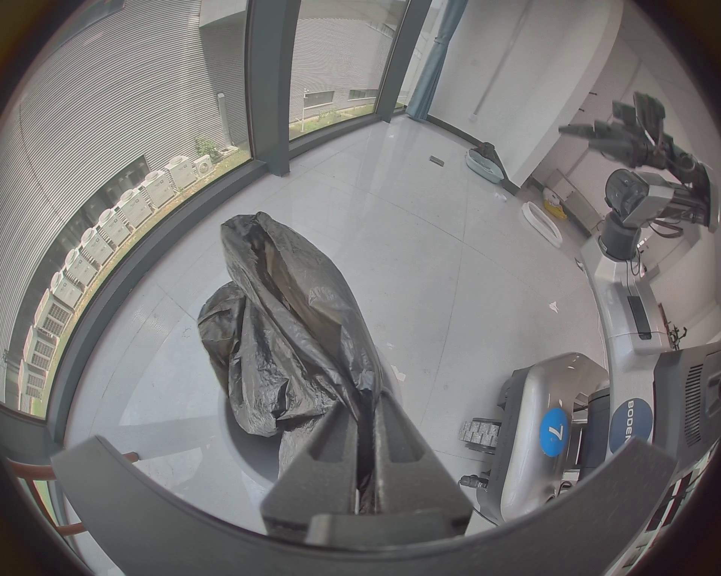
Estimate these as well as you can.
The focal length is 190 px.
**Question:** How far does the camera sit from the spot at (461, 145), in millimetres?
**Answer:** 1740

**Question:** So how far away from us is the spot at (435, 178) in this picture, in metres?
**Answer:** 1.063

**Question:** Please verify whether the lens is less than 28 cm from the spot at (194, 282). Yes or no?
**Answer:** No.

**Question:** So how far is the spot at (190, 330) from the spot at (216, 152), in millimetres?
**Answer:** 631

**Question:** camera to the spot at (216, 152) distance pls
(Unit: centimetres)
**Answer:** 52.4

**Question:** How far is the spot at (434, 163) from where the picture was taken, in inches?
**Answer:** 47.0

